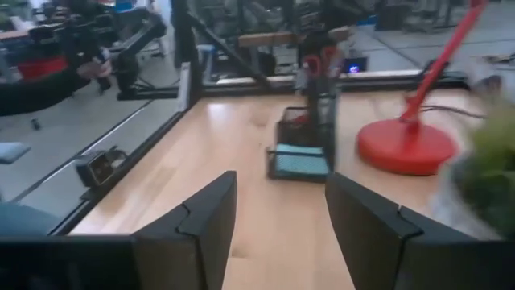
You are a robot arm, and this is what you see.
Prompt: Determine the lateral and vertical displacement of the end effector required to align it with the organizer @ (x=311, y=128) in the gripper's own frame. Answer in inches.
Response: right 3.3 and down 3.3

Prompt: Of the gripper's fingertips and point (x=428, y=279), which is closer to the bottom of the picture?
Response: point (x=428, y=279)

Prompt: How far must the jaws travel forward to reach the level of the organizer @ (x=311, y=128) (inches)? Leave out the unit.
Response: 14.0

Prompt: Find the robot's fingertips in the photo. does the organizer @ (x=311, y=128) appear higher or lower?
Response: higher

